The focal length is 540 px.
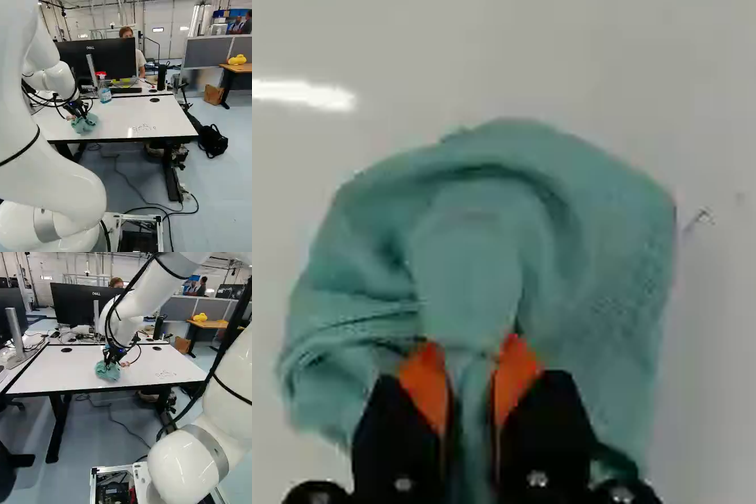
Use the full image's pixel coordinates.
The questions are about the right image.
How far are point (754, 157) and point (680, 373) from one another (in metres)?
0.113

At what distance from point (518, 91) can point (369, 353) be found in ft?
0.589

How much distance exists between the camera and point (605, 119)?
0.937 feet

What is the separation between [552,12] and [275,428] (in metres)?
0.262

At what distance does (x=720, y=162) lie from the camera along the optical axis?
27.8 cm

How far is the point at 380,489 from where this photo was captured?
0.109 metres

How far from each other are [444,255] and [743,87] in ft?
0.696

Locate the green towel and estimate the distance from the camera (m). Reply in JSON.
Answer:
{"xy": [593, 269], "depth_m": 0.167}

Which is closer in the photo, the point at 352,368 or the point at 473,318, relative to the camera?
the point at 473,318

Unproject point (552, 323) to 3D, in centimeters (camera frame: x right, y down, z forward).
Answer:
(1.4, 2.2, 16.6)

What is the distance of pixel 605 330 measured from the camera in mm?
173

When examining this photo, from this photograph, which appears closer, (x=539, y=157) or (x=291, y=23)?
(x=539, y=157)

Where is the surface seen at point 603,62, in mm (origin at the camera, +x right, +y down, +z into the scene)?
(51, -100, 292)

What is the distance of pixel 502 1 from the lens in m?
0.302

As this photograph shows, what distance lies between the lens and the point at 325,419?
0.163 meters

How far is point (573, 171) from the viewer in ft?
0.524

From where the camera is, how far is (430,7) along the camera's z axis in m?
0.304

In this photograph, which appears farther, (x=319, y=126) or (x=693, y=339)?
(x=319, y=126)
